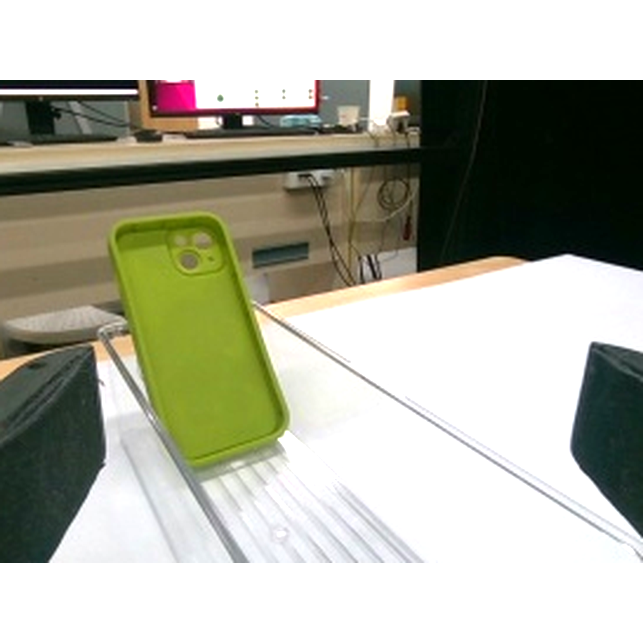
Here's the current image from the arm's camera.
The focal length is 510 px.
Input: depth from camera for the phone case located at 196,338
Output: I'd estimate 306 millimeters.
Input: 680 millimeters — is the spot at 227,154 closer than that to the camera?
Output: Nope
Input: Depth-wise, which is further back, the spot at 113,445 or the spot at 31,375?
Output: The spot at 113,445.
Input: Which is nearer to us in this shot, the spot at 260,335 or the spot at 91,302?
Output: It looks like the spot at 260,335 is nearer.
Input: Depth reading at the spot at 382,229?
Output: Close to 1868 millimeters.
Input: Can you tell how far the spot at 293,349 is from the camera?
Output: Approximately 294 millimeters.
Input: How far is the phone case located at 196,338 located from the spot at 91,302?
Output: Best guess: 1247 millimeters.
